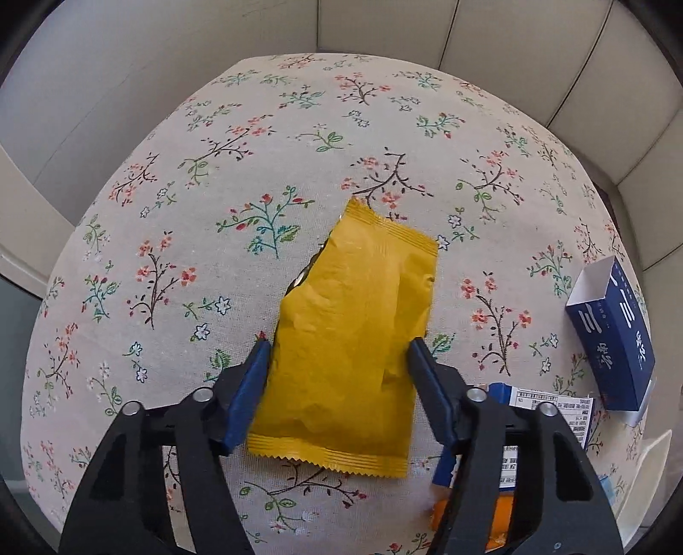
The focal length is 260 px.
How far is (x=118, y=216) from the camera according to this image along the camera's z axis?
0.470 feet

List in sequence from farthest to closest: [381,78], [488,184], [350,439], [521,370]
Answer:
[381,78], [488,184], [521,370], [350,439]

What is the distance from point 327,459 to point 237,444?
48 mm

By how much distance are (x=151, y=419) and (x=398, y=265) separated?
0.124m

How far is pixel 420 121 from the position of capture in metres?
0.177

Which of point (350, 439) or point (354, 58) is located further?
point (354, 58)

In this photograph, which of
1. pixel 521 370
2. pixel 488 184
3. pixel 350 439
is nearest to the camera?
pixel 350 439

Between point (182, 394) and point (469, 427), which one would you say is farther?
point (182, 394)

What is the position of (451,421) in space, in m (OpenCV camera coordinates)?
(0.034, 0.044, 0.067)

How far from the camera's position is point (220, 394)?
0.247 ft

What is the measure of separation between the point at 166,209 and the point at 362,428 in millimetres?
175

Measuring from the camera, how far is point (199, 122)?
182 mm

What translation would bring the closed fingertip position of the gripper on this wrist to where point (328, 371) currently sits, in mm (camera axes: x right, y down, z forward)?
(-5, 3, -28)

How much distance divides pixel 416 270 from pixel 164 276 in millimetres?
142

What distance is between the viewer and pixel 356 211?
0.140 meters

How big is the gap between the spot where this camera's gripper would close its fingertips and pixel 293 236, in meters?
0.064

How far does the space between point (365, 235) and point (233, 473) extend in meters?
0.139

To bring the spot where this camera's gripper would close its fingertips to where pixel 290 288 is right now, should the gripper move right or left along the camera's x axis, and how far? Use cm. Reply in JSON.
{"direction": "left", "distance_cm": 2.5}

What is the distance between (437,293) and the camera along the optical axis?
0.135m

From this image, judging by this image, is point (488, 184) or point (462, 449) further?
point (488, 184)

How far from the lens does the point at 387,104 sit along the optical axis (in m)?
0.182

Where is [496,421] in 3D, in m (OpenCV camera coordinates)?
(0.046, 0.043, 0.060)

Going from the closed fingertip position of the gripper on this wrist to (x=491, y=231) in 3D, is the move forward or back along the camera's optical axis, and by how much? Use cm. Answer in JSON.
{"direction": "forward", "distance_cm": 1.9}

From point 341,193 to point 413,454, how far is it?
14.8 cm

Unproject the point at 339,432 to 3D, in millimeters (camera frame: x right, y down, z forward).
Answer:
(-1, 64, 97)

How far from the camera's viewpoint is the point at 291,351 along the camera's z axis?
0.104 meters

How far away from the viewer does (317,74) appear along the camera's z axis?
0.203m
